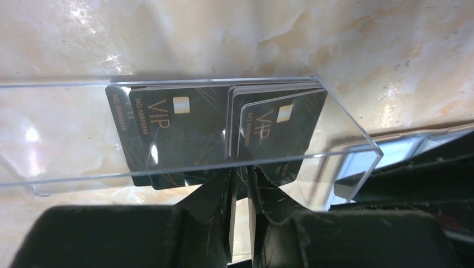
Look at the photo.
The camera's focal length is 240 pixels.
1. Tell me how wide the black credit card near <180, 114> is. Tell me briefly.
51 millimetres, roughly.
